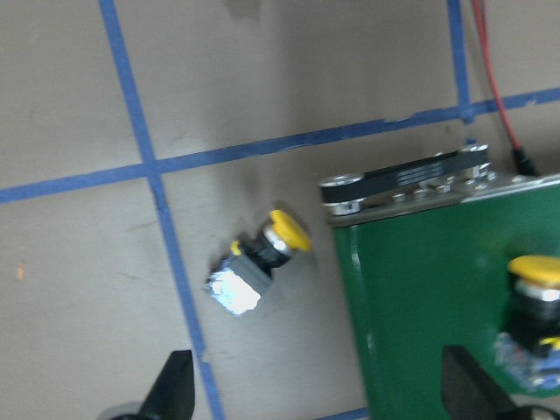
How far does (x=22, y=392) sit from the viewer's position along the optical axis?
318 mm

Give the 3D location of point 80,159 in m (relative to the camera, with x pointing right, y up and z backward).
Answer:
(-0.143, 0.037, -0.288)

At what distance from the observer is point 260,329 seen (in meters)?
0.33

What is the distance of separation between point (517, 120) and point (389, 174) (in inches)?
5.58

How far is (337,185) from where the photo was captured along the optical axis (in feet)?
0.79

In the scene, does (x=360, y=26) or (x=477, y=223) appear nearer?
(x=477, y=223)

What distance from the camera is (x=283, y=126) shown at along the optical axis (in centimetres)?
29.7

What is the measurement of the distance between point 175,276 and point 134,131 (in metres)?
0.11

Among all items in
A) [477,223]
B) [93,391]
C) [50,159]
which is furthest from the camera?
[93,391]

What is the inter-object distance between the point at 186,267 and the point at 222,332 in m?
0.06

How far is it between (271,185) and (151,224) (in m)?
0.09

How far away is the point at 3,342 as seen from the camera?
1.013 feet

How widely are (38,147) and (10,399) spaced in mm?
201

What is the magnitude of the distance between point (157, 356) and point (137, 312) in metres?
0.04

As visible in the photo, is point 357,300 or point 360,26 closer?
point 357,300

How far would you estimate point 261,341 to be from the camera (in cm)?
33.0

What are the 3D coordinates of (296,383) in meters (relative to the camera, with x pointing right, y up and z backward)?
(0.012, -0.144, -0.340)

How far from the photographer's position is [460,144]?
0.31 meters

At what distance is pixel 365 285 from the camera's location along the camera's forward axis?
251 millimetres

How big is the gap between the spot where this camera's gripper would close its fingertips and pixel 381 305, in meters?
0.11

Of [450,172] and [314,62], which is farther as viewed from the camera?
[314,62]

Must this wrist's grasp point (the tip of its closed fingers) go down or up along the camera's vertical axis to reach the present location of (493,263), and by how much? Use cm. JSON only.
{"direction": "up", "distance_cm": 2.5}

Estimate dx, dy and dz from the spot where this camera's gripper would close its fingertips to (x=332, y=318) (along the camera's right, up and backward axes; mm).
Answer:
(28, -30, -171)

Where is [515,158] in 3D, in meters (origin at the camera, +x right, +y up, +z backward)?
(0.182, 0.041, -0.316)

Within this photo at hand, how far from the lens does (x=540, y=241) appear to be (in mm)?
256

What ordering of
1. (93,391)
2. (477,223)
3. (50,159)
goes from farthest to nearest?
1. (93,391)
2. (50,159)
3. (477,223)

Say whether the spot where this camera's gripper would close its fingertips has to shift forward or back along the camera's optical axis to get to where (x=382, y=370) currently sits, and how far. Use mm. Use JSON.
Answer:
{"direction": "forward", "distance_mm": 102}
